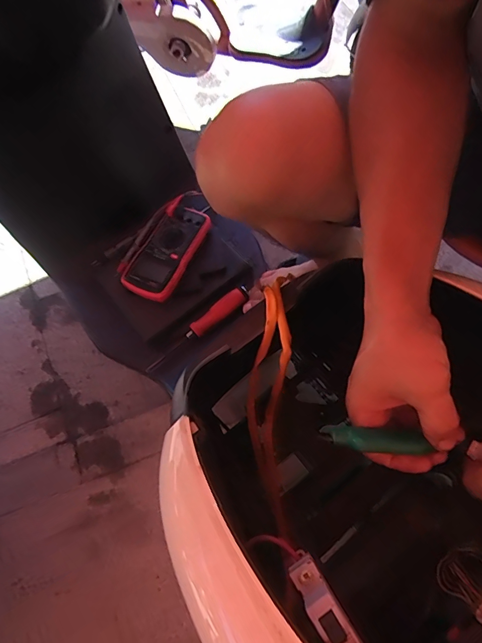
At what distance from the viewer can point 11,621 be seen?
0.786 metres

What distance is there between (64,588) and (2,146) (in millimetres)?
820

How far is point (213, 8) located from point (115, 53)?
1.617 ft

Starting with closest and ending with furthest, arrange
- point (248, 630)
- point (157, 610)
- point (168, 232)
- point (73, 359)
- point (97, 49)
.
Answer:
point (248, 630) < point (97, 49) < point (168, 232) < point (157, 610) < point (73, 359)

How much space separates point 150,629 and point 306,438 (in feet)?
1.658

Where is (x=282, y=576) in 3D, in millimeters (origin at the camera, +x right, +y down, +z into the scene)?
(43, 259, 408)

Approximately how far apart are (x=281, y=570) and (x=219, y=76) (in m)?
1.339

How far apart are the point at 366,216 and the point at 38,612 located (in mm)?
954

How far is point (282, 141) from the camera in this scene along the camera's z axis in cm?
35.4

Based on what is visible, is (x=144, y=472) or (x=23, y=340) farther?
(x=23, y=340)

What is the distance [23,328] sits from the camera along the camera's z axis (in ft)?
3.290

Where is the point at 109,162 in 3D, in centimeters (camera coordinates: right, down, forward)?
(-25.2, -30.4, 76.6)

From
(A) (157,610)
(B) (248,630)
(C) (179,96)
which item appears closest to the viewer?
(B) (248,630)

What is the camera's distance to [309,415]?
2.093 ft

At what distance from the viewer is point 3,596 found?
0.798m

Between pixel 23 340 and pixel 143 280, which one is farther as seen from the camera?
pixel 23 340

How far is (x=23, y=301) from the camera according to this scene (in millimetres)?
1029

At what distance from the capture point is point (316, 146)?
35.5cm

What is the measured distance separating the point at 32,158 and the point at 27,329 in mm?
493

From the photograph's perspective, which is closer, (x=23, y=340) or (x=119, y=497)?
(x=119, y=497)

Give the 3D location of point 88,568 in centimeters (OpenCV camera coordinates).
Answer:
(-30.9, 50.0, 81.4)

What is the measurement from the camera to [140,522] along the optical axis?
2.730 ft

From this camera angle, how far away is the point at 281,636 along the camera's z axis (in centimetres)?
22.3
